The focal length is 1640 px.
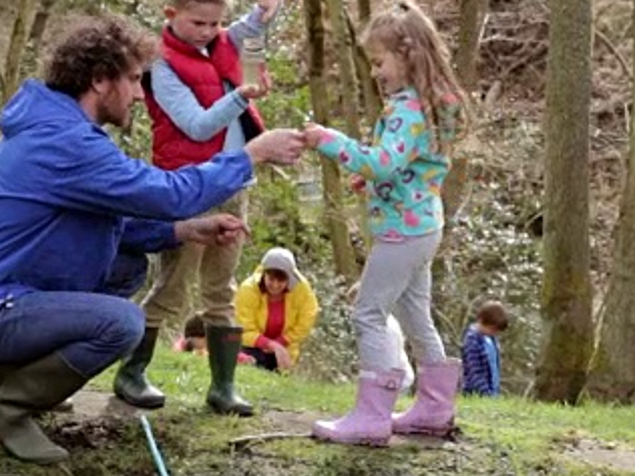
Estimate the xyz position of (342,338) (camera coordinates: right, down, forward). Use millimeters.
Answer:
(275, 1102, 18035)

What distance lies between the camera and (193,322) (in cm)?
1109

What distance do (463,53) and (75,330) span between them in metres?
13.8

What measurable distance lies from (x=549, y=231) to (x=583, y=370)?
100cm

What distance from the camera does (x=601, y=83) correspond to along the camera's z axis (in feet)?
80.3

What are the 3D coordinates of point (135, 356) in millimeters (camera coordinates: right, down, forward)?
(-740, 483, 6687)

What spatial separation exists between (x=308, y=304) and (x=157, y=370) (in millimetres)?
2329

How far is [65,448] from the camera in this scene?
5904 millimetres

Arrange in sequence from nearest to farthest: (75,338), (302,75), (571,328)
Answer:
(75,338), (571,328), (302,75)

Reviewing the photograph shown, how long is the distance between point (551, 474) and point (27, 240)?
2148 millimetres

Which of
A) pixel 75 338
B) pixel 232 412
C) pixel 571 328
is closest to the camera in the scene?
pixel 75 338

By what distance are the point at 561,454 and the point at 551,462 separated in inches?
10.2

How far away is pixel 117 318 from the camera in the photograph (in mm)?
5602

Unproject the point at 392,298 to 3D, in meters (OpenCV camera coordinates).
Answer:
(0.28, 0.23, 6.18)

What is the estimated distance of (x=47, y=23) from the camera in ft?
86.6

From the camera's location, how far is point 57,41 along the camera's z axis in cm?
588

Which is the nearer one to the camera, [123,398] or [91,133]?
[91,133]

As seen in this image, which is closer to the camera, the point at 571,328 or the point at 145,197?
the point at 145,197

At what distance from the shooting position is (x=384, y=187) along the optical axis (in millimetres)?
6129

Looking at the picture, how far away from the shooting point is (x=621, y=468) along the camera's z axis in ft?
21.2

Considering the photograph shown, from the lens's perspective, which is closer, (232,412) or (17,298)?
(17,298)

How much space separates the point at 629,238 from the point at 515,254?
982 centimetres

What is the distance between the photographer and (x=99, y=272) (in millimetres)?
5888
